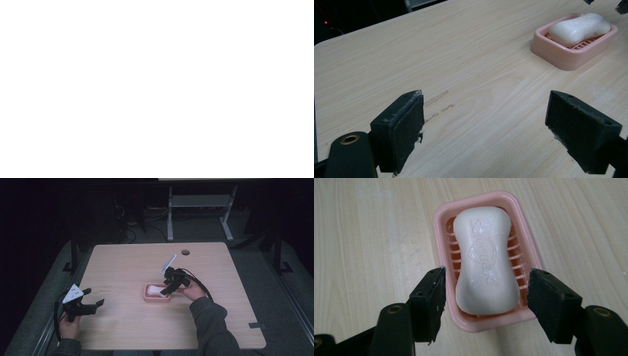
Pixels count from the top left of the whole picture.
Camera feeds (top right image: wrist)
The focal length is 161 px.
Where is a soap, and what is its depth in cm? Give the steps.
Location: (578, 28)
Edge pixels: (552, 39), (607, 20)
Apparent span = √((607 − 552)² + (39 − 20)²) = 58 px
True span ≈ 9.4 cm
Distance from the camera = focal length × true span ÷ apparent span = 161 × 9.4 ÷ 58 = 26.1 cm
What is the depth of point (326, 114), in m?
0.227
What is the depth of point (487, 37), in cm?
32.8
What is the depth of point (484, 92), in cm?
23.6
